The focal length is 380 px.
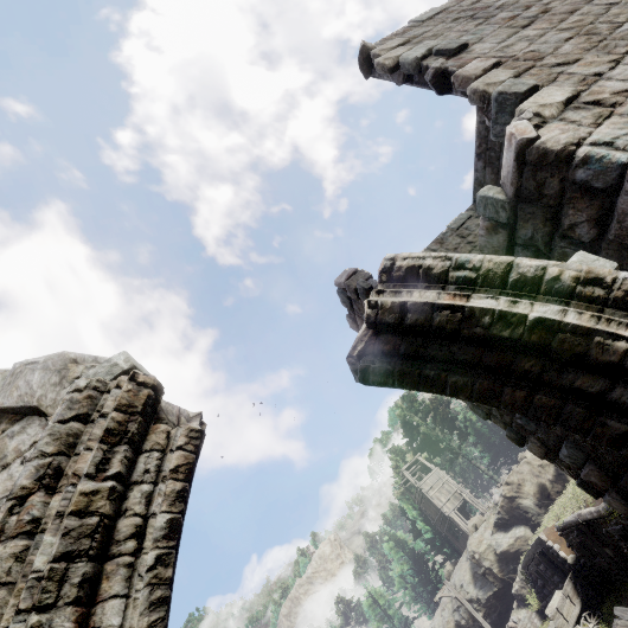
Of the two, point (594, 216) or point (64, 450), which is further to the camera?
point (594, 216)

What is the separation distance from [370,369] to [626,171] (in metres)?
2.61

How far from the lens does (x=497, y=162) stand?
9839 millimetres

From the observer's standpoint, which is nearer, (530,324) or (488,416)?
(530,324)

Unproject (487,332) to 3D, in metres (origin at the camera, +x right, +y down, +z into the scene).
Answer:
(1.03, 0.10, 2.19)

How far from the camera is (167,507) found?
2.39 m

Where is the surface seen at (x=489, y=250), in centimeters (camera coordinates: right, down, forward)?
(216, -79, 447)

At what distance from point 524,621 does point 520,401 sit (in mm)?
27947

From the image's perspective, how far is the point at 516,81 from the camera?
3.90 meters

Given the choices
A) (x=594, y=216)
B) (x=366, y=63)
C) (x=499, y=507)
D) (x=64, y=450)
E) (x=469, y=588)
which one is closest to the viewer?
(x=64, y=450)

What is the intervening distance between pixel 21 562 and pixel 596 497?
775cm

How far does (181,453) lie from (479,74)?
519cm

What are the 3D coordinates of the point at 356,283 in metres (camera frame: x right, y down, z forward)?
(0.96, -0.70, 8.37)

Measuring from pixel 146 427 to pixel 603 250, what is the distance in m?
4.15

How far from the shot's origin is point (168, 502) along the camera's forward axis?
240cm

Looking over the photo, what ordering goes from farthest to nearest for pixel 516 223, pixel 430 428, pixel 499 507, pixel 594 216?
1. pixel 430 428
2. pixel 499 507
3. pixel 516 223
4. pixel 594 216

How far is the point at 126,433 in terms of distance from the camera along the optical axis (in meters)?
2.45

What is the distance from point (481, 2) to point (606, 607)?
20907 millimetres

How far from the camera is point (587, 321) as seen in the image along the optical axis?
196 cm

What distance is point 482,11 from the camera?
6.11 m

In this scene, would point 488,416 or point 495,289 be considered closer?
point 495,289

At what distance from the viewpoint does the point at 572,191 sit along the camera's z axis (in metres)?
3.26

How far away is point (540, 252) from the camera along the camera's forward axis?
3.97m
